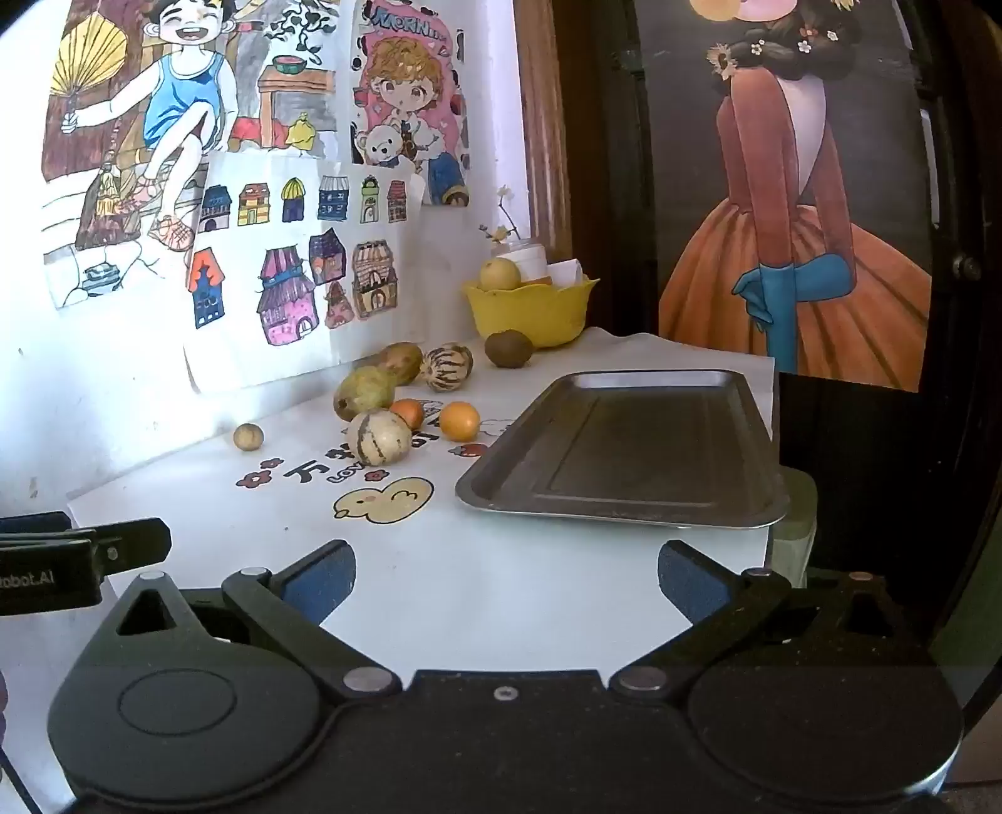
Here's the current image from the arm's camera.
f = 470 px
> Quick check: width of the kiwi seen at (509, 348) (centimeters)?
My estimate is 6.4 centimeters.
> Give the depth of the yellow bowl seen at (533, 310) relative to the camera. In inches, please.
Roughly 24.7 inches.
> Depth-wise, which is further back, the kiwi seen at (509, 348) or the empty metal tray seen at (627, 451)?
The kiwi sits farther back.
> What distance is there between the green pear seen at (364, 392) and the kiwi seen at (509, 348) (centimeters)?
Best guess: 22.8 centimeters.
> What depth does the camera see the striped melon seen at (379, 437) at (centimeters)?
33.9 centimeters from the camera.
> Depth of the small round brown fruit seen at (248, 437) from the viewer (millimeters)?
The small round brown fruit seen at (248, 437) sits about 383 millimeters away.
